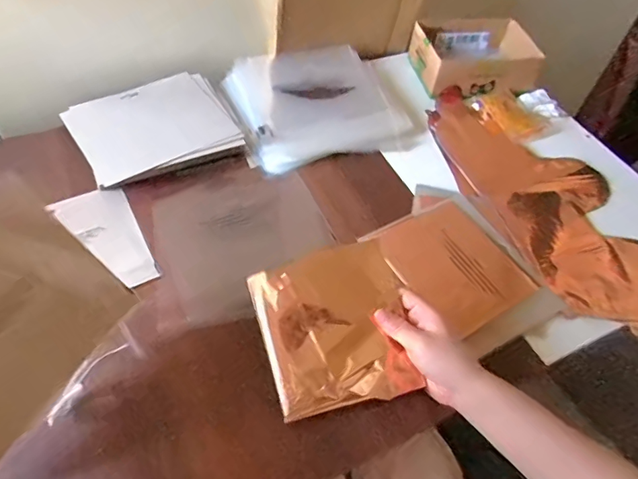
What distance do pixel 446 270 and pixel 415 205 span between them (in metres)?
0.11

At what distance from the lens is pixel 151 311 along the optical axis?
506 mm

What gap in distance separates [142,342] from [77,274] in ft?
0.36

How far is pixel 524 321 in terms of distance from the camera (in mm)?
539

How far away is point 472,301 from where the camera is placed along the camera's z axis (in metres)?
0.56

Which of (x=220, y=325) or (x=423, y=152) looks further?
(x=423, y=152)

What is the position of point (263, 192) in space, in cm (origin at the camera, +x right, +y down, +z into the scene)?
(-7.5, -6.4, 62.2)

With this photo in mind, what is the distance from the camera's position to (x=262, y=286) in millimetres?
463

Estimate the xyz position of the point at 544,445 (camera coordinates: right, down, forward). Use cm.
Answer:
(19.7, 18.0, 40.3)

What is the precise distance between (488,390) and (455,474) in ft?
0.70

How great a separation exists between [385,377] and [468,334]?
176 millimetres

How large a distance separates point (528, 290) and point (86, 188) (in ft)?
1.94

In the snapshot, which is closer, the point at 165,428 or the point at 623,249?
the point at 165,428

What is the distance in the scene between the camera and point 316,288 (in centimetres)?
45.5

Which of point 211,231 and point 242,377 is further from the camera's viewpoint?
point 211,231

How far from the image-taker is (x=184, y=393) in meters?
0.48

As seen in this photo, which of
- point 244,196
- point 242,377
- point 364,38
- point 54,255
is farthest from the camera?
point 364,38

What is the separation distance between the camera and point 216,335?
1.657 feet

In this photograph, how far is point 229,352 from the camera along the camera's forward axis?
1.664 ft

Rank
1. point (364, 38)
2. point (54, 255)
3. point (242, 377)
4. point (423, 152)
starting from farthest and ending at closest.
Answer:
1. point (364, 38)
2. point (423, 152)
3. point (242, 377)
4. point (54, 255)

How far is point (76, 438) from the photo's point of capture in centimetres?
42.5

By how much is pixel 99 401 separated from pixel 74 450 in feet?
0.15

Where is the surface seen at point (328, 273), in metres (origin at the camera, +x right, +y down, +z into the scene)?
(0.009, 0.034, 0.462)
